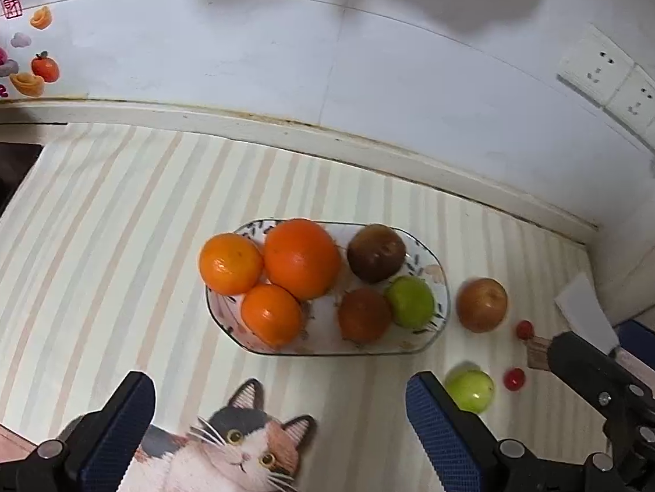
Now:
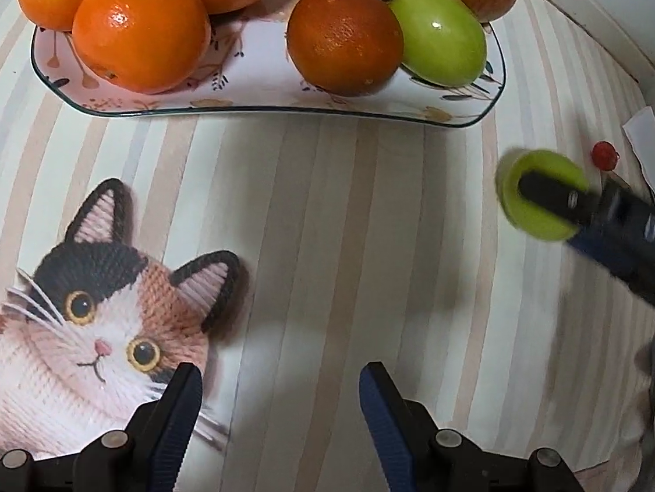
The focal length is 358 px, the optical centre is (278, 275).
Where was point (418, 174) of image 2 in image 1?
[397, 374]
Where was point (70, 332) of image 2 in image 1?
[228, 448]
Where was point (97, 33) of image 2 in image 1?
[260, 321]
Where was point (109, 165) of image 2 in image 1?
[251, 372]
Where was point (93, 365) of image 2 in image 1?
[240, 464]
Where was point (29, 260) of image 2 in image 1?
[205, 413]
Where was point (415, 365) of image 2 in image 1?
[395, 465]
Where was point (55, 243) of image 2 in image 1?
[221, 406]
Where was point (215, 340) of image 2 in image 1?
[301, 453]
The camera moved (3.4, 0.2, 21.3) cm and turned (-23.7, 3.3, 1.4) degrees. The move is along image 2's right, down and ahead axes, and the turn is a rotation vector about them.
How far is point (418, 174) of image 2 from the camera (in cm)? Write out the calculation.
Match in image 1: (397, 374)
Lens distortion: too large to triangulate
Depth by eye: about 18.0 cm
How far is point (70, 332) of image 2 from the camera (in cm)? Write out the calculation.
Match in image 1: (228, 448)
Lens distortion: too large to triangulate
Depth by eye: about 15.2 cm
